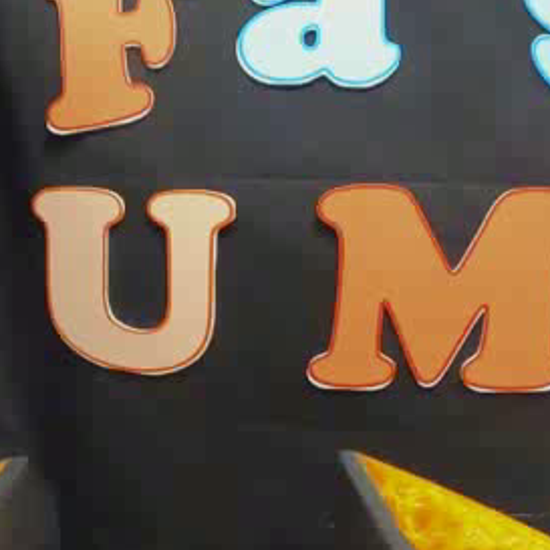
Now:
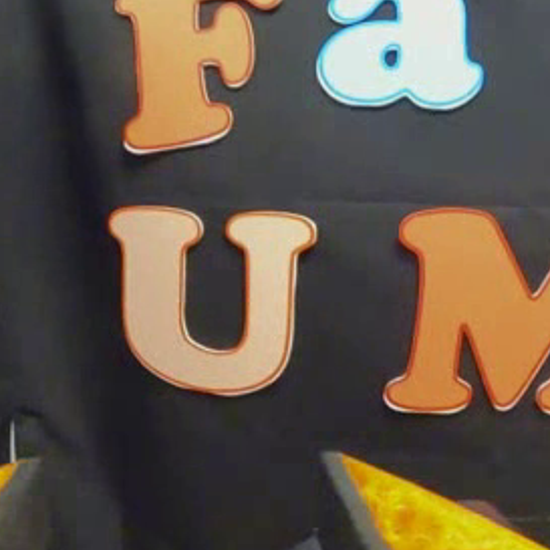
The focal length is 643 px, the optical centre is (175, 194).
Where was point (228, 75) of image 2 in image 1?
[150, 56]
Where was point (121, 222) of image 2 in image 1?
[45, 202]
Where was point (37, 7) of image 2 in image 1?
out of view
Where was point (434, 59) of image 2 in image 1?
[352, 39]
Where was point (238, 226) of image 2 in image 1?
[159, 205]
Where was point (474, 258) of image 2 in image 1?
[393, 235]
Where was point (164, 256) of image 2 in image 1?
[86, 236]
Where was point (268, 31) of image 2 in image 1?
[190, 13]
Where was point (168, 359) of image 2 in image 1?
[91, 338]
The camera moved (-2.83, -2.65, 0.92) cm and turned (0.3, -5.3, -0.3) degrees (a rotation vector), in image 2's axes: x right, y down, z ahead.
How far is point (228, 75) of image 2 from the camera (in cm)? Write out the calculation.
Same point in image 1: (150, 56)
Lens distortion: too large to triangulate
Estimated depth: about 86.7 cm
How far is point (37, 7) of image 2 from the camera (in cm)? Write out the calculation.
Same point in image 1: out of view, so can't triangulate
Estimated depth: about 100.7 cm
